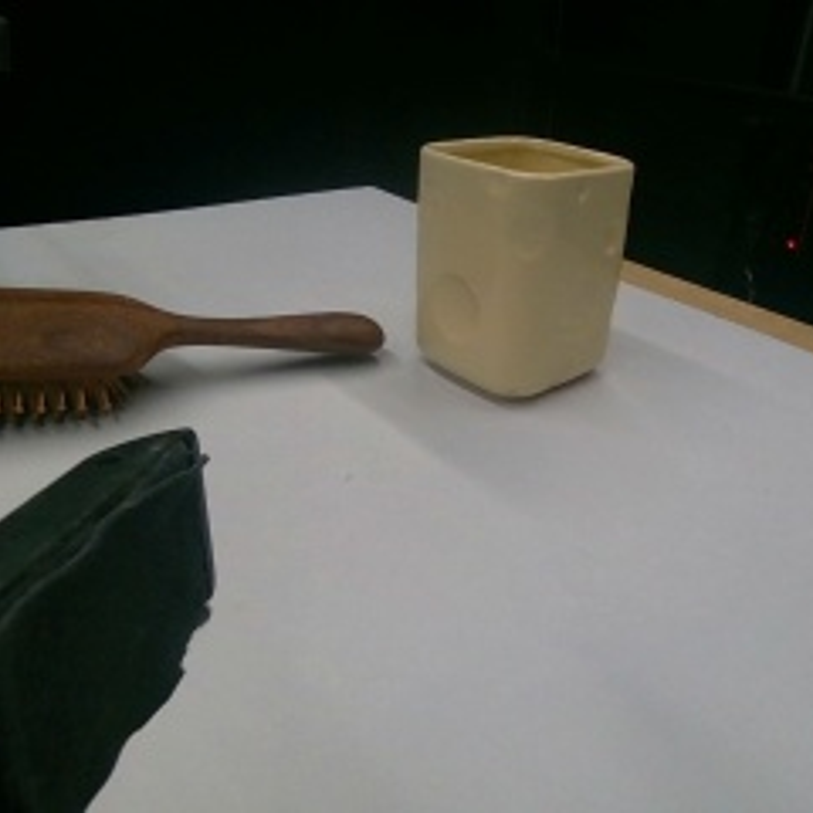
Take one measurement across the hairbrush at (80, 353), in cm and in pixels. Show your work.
Actual size ≈ 5.4 cm
Edges: (78, 416), (82, 294)
Size in pixels = sqrt((82 - 78)^2 + (416 - 294)^2) = 122 px
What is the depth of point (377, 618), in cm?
23.4
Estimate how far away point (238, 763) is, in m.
0.19
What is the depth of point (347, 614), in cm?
23.4
